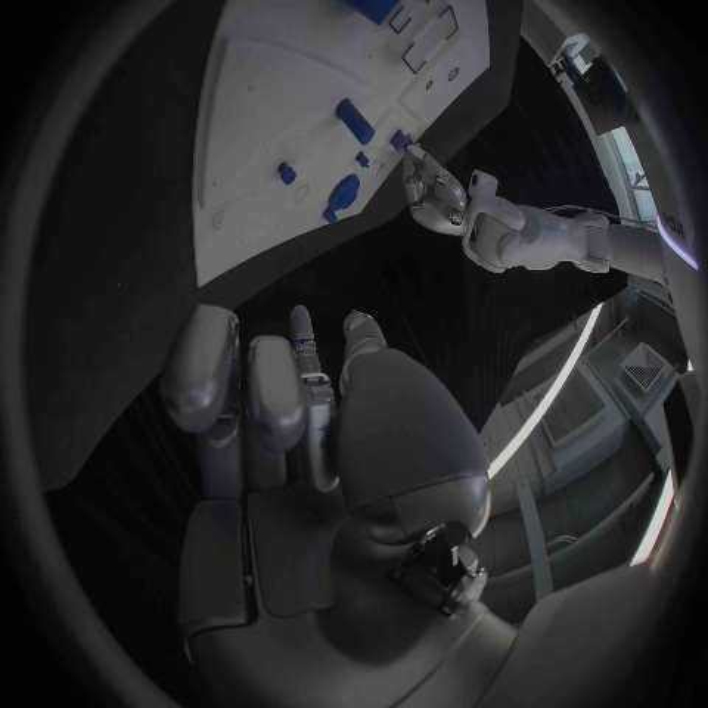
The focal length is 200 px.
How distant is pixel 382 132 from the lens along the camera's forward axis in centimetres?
20.7

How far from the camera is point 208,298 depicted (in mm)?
251

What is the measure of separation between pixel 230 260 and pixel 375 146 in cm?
24.2

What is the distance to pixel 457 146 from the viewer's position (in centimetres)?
45.3

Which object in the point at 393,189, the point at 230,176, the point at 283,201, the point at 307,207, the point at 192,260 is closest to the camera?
the point at 230,176

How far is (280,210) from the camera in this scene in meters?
0.224

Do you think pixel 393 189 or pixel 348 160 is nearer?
pixel 348 160

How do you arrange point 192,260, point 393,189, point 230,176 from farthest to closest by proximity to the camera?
point 393,189
point 192,260
point 230,176

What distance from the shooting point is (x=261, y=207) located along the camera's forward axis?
19.3cm

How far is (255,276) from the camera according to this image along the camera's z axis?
0.324 meters

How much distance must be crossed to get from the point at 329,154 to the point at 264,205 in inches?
3.45

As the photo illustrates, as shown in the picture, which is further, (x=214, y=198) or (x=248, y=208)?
(x=248, y=208)

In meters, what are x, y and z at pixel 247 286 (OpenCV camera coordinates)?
(-0.186, -0.096, 0.325)

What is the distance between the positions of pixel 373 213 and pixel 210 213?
0.485 m

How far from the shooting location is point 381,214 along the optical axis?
1.909ft

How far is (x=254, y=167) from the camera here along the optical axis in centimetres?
12.6

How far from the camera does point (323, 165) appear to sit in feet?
0.630

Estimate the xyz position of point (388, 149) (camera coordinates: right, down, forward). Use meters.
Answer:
(0.064, -0.265, 0.256)

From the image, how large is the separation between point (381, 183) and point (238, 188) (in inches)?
13.77

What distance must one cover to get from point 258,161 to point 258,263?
0.188 metres

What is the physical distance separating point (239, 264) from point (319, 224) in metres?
0.162

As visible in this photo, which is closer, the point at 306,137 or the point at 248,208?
the point at 306,137

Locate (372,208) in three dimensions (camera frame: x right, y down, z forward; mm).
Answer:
(62, -313, 484)
